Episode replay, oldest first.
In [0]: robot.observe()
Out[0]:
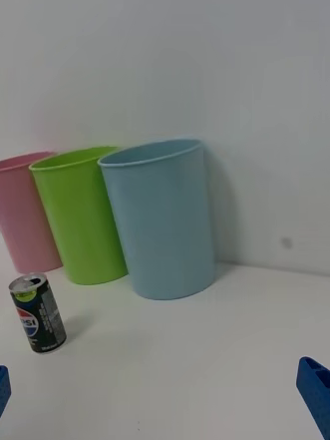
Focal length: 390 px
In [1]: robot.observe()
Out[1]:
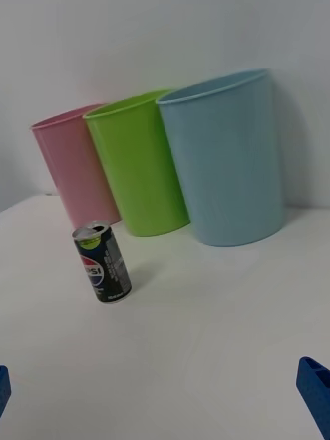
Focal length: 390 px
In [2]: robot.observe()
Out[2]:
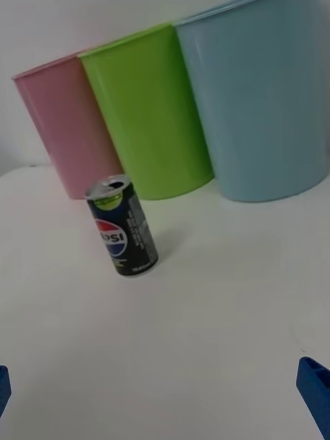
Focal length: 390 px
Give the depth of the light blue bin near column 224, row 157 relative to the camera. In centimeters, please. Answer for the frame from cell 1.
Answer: 53.8 cm
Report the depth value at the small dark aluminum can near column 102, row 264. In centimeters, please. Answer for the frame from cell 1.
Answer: 50.7 cm
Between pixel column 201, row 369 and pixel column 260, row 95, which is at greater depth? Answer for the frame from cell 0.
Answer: Pixel column 260, row 95
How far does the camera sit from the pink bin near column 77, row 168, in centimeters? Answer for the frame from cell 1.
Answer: 75.4 cm
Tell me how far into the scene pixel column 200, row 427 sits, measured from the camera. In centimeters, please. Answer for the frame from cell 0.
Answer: 36.8 cm
